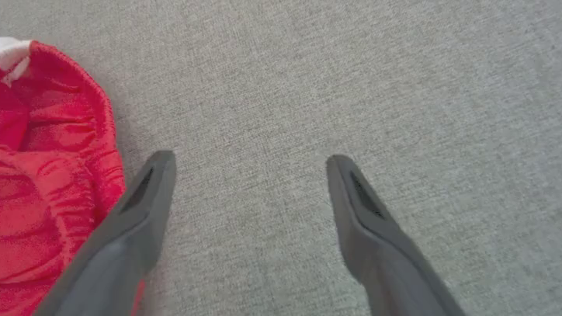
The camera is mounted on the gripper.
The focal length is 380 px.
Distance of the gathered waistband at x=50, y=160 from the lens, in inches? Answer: approx. 5.7 inches
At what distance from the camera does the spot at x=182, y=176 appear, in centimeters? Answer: approx. 16.1 centimeters
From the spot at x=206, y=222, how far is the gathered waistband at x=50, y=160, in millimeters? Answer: approx. 67 millimeters
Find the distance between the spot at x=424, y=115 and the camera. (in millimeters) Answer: approx. 146 millimeters
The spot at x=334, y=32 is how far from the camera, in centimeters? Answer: approx. 16.6 centimeters
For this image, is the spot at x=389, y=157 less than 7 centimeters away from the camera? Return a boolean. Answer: false
